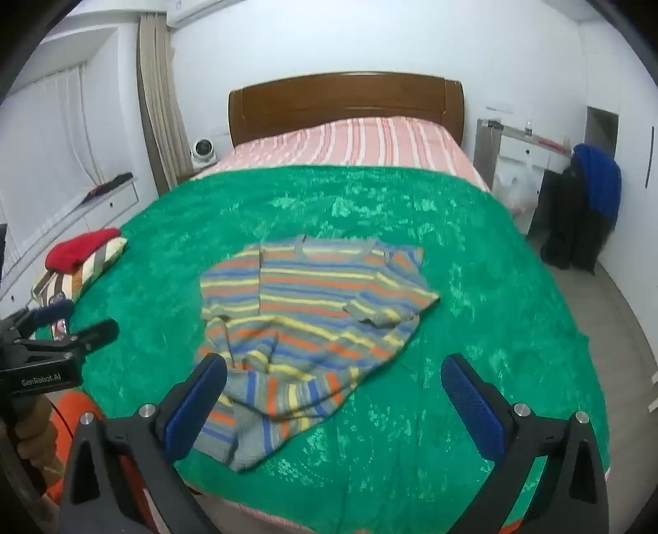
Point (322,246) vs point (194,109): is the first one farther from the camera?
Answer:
No.
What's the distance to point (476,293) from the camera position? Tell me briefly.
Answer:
Point (476,293) appears at a camera distance of 42 cm.
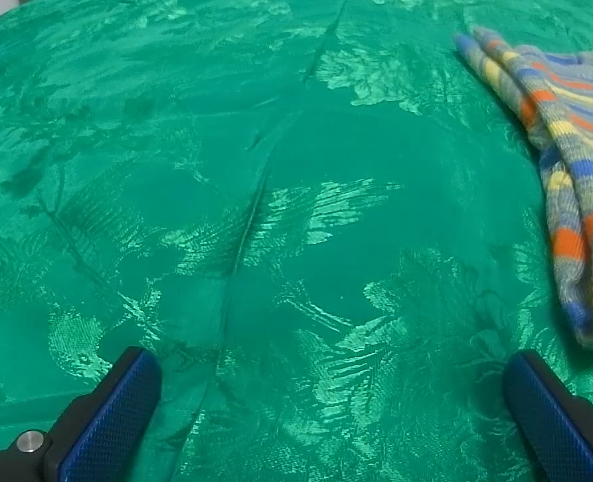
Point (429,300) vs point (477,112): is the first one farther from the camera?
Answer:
No.
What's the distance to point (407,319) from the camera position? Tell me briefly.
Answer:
Point (407,319) appears at a camera distance of 10 cm.
